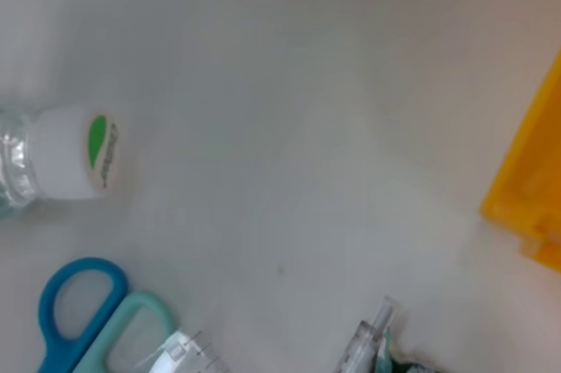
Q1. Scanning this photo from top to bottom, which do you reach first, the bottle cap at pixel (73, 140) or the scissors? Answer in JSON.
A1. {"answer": "the bottle cap"}

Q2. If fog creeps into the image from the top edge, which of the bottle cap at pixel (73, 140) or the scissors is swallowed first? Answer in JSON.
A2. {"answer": "the bottle cap"}

